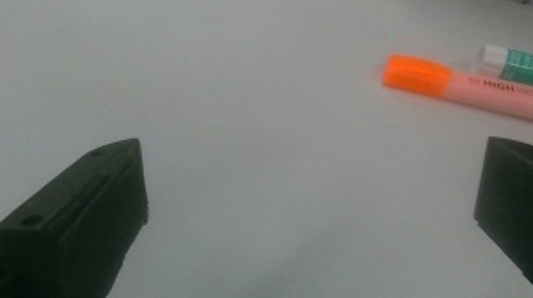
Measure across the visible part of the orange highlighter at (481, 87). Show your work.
True span ≈ 2.1 cm
Edge pixels: (477, 106), (484, 76)
Span in pixels = √((484 − 477)² + (106 − 76)²) = 31 px
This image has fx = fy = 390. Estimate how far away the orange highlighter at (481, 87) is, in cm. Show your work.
Depth = focal length × true span ÷ span in pixels = 390 × 2.1 ÷ 31 = 26.4 cm
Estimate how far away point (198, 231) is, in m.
0.169
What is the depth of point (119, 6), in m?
0.307
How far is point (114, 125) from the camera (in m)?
0.211
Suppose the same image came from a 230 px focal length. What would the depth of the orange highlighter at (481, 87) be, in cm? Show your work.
Depth = focal length × true span ÷ span in pixels = 230 × 2.1 ÷ 31 = 15.6 cm
